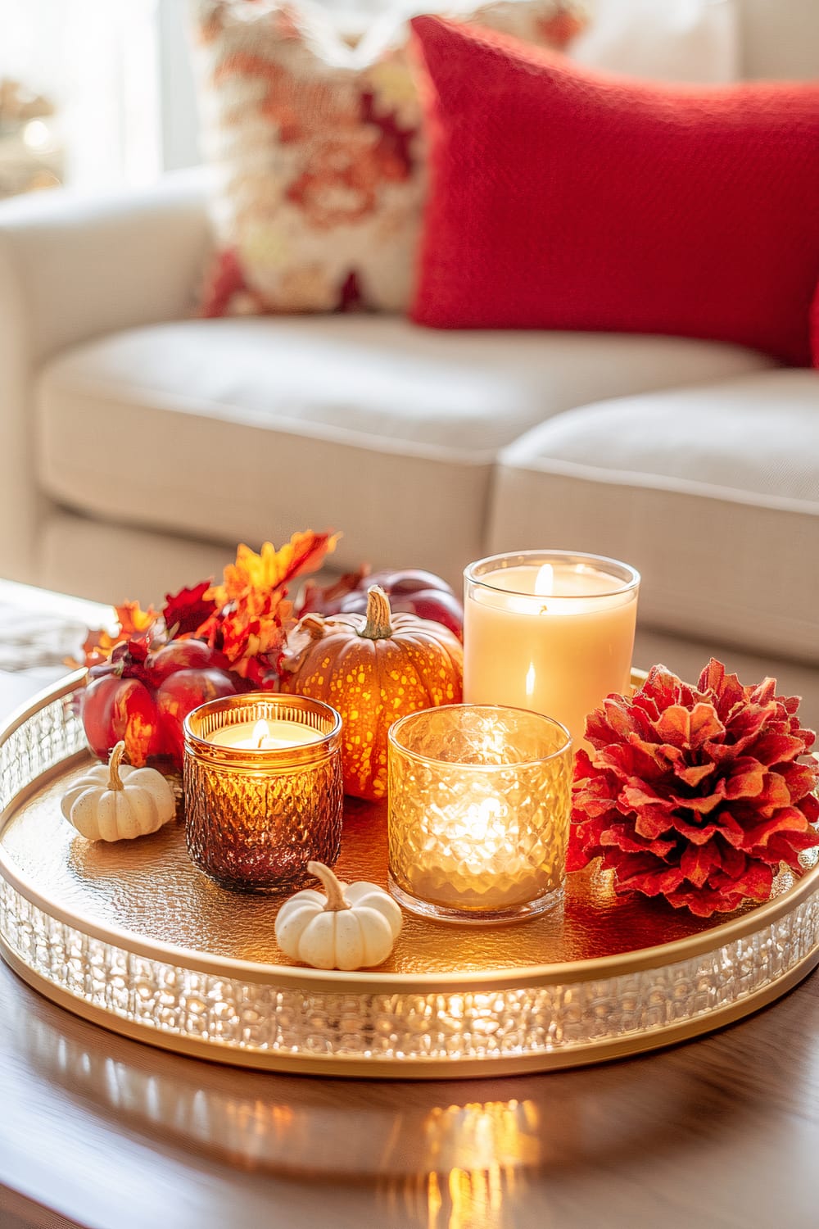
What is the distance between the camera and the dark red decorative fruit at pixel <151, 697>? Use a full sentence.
In this image, the depth of the dark red decorative fruit at pixel <151, 697> is roughly 40in.
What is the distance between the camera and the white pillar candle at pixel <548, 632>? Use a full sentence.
In this image, the depth of the white pillar candle at pixel <548, 632> is roughly 40in.
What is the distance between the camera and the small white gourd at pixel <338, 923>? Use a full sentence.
In this image, the depth of the small white gourd at pixel <338, 923> is roughly 35in.
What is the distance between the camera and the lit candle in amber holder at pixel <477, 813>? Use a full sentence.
In this image, the depth of the lit candle in amber holder at pixel <477, 813> is roughly 36in.
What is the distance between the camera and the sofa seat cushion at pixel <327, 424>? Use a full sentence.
In this image, the depth of the sofa seat cushion at pixel <327, 424> is roughly 71in.
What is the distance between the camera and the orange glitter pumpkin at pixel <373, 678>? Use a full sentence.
In this image, the depth of the orange glitter pumpkin at pixel <373, 678> is roughly 41in.
